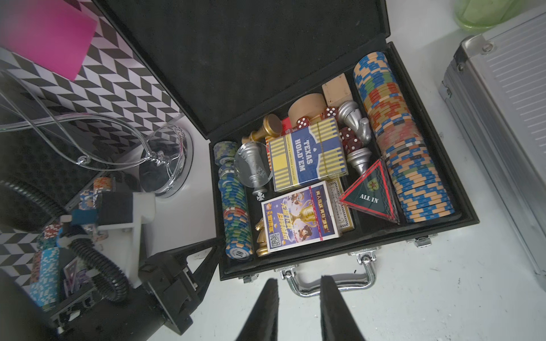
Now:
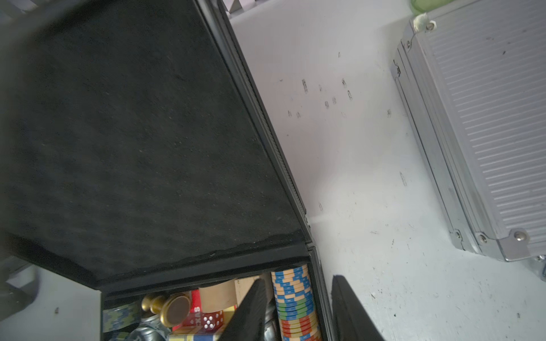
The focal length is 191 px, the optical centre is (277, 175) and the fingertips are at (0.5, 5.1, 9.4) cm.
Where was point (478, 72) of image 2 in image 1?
out of view
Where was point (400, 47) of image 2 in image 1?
[451, 70]
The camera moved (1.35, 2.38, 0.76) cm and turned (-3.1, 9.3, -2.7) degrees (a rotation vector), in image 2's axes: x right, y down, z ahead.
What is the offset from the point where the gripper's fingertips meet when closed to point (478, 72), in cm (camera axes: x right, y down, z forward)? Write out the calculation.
In image 1: out of view, so can't triangulate
Depth ~ 14.9 cm
Right of the camera ~ 15.7 cm
Down from the camera ~ -7.5 cm
Offset = (right, down, depth) - fingertips = (15.7, -7.5, 14.9) - (0.5, 5.1, 9.4) = (15.2, -12.6, 5.5) cm
Would closing now pinch that exact spot? no
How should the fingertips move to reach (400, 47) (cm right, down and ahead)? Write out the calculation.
In image 1: (451, 70)
Lens distortion: small, but non-square pixels can throw off triangulation
Depth ~ 20.4 cm
Right of the camera ~ 13.1 cm
Down from the camera ~ -12.8 cm
Offset = (right, down, depth) - fingertips = (13.1, -12.8, 20.4) - (0.5, 5.1, 9.4) = (12.6, -17.9, 11.0) cm
Would closing now pinch that exact spot? no
